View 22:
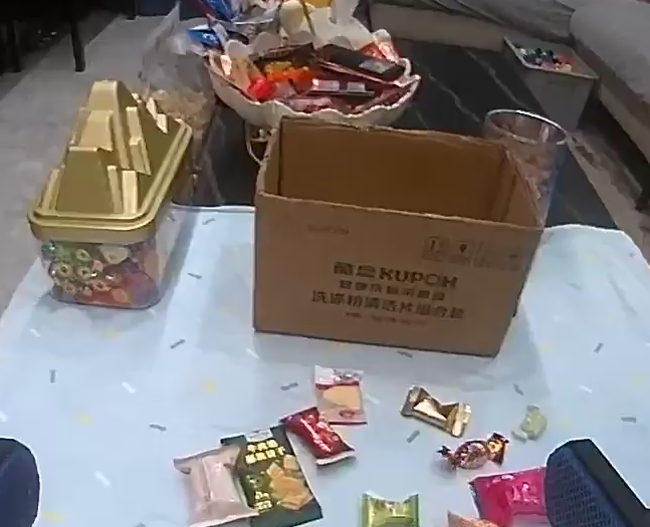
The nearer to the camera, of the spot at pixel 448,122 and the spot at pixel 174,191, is the spot at pixel 174,191.
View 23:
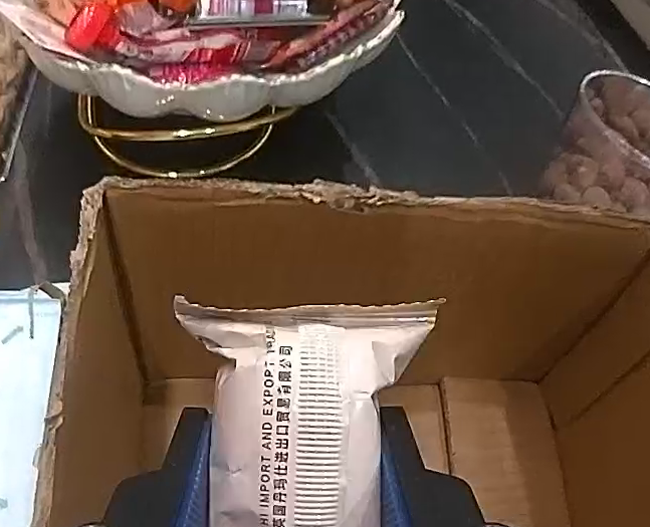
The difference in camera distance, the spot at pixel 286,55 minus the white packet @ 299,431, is 262 millimeters.
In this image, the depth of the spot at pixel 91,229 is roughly 189 millimeters.
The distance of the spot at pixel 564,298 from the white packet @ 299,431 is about 202 millimeters.
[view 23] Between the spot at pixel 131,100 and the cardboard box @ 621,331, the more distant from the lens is the spot at pixel 131,100.
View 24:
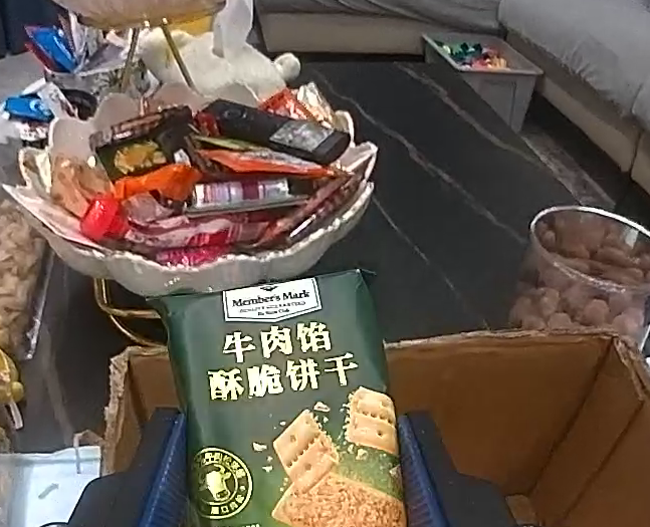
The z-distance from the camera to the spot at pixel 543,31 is 1524 millimeters.
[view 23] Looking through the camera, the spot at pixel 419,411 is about 324 millimeters away.
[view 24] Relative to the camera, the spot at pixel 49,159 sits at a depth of 443 millimeters.
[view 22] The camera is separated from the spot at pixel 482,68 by 1212 millimeters.
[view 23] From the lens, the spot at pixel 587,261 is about 245 millimeters away.
